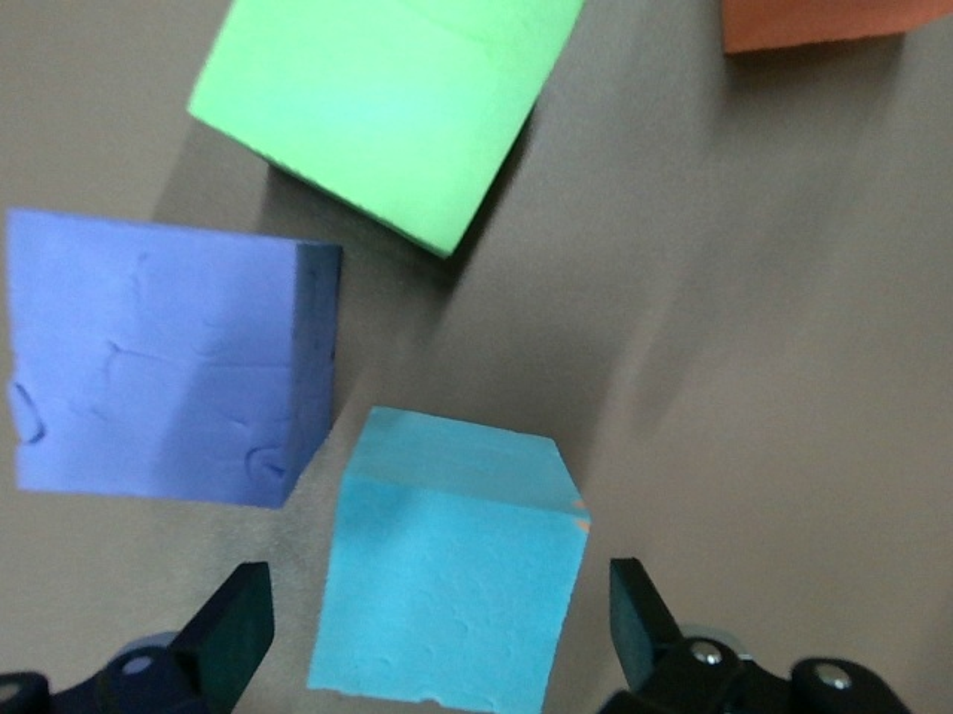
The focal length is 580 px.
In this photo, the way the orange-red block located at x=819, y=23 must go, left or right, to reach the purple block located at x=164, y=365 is left.
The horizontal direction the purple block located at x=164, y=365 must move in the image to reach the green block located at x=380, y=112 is right.
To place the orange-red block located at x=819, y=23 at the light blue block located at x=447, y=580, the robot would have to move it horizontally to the left in the image.
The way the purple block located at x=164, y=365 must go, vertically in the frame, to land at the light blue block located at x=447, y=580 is down.
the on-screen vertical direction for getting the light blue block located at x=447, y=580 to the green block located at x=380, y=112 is up
